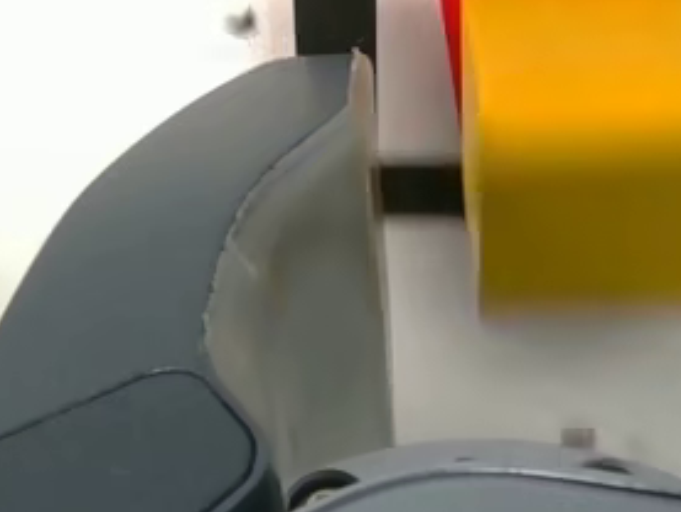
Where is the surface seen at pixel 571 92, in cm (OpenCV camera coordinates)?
(3.2, -2.3, 13.3)

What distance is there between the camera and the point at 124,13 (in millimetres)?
209

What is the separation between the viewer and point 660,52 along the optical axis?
0.451ft

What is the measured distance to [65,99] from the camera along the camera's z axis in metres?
0.223

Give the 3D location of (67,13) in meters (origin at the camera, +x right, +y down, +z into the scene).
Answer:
(-0.061, -0.054, 0.209)

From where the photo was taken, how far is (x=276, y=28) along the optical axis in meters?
0.209

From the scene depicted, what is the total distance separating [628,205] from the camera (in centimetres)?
13.7

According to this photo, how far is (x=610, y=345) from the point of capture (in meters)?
0.260

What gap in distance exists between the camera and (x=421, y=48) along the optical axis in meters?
0.210

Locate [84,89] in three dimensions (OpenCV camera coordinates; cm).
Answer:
(-5.9, -3.9, 22.1)

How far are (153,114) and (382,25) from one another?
5.8 centimetres

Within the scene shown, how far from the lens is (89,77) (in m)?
0.219

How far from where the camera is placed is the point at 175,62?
0.707 ft
